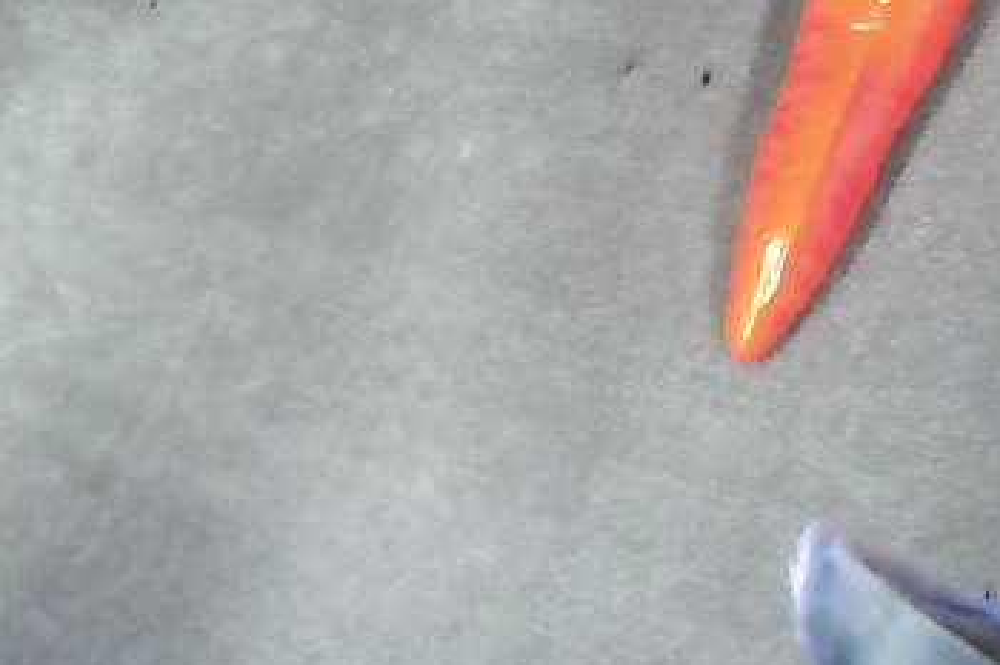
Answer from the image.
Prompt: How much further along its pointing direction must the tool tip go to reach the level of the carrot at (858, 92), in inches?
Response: 8.5 inches

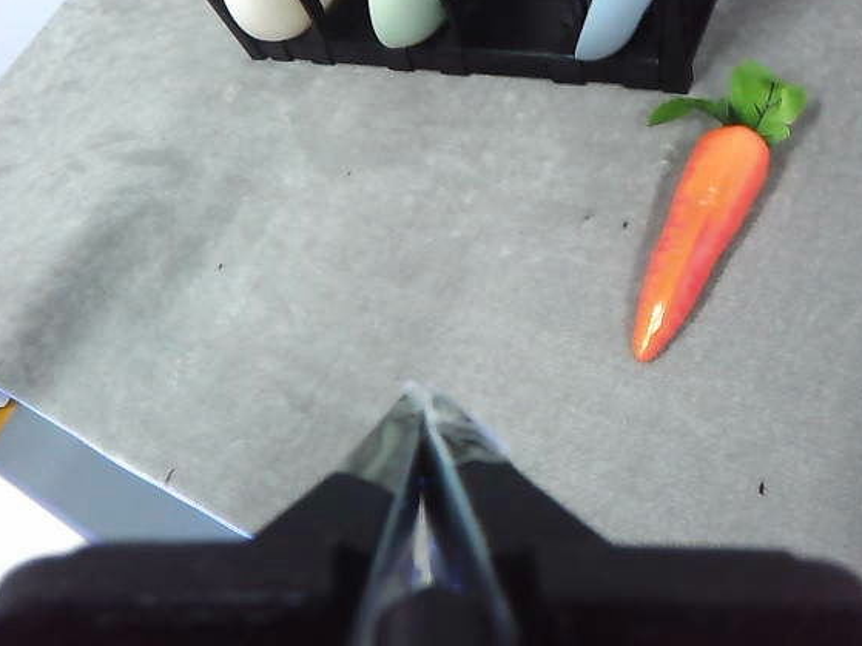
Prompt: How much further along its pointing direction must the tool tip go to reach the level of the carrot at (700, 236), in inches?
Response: 9.4 inches

